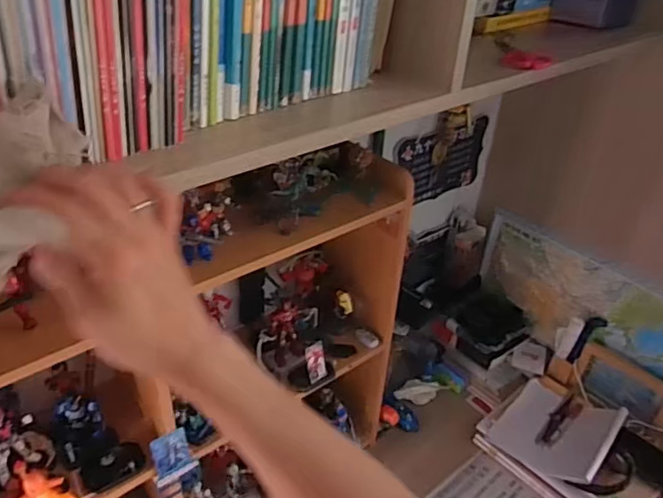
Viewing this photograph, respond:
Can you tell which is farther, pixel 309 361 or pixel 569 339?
pixel 569 339

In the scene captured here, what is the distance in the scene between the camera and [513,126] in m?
1.06

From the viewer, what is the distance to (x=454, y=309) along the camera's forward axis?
126.6 centimetres

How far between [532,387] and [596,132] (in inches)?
19.61

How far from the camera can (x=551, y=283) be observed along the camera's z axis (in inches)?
43.64

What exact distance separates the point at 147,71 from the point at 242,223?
0.28 meters

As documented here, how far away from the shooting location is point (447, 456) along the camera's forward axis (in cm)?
101.0

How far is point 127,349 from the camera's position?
1.067ft

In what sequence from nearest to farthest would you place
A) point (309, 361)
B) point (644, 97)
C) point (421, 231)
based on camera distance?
point (309, 361)
point (644, 97)
point (421, 231)

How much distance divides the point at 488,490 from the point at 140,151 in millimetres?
832

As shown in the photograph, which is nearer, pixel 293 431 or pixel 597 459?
pixel 293 431

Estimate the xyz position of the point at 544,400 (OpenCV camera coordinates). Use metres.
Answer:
(0.409, 0.291, 1.084)

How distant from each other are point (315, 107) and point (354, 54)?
6.4 centimetres

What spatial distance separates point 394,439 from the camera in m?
1.03

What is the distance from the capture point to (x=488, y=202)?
1.16 meters

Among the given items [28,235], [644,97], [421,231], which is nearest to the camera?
[28,235]

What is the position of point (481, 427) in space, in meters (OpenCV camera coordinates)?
(0.271, 0.325, 1.016)

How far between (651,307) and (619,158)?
262 mm

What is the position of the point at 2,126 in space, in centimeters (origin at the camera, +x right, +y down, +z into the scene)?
(-19.3, -7.2, 30.7)

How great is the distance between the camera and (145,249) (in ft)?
1.07

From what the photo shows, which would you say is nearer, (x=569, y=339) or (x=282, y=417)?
(x=282, y=417)

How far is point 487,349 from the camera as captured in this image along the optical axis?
3.801ft

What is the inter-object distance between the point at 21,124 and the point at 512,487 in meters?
0.96
